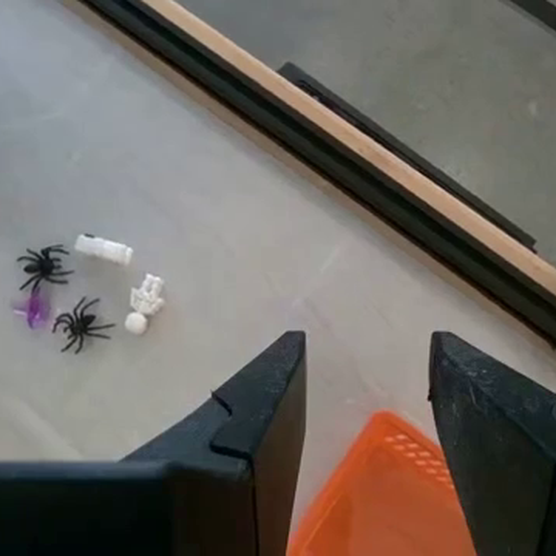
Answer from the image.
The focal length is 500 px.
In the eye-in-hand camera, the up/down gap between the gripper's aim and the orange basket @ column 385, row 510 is 16.4 cm down.
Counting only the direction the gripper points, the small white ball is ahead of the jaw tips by 16.9 cm.
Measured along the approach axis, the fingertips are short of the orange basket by 11.8 cm.
